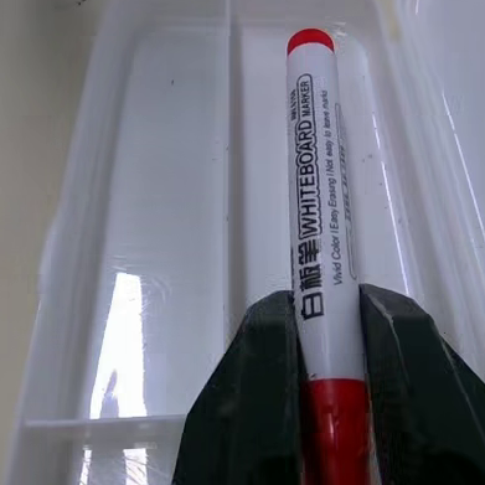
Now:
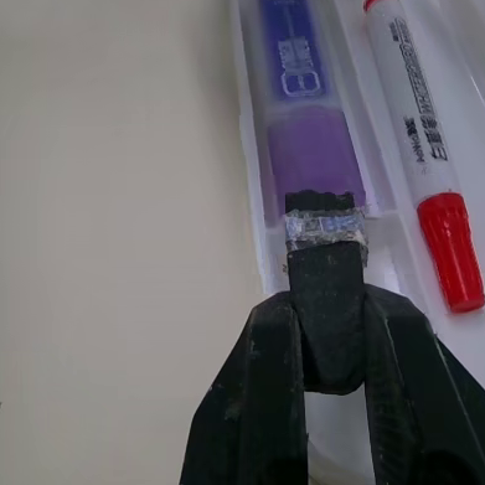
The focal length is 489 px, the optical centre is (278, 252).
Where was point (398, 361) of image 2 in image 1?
on the gripper
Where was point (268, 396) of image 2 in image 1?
on the gripper
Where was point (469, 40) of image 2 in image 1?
[396, 134]
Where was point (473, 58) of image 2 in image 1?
[396, 160]
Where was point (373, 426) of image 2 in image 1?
on the gripper
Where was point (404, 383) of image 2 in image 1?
on the gripper
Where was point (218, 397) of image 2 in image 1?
on the gripper
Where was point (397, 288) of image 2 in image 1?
out of view
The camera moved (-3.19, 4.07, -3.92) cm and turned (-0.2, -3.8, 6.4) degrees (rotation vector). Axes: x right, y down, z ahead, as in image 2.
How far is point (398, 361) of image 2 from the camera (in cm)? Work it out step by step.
Match in image 1: it moves with the camera, so can't triangulate
Estimated depth: about 7.0 cm
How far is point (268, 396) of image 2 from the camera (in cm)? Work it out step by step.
Match in image 1: it moves with the camera, so can't triangulate
Estimated depth: about 6.6 cm
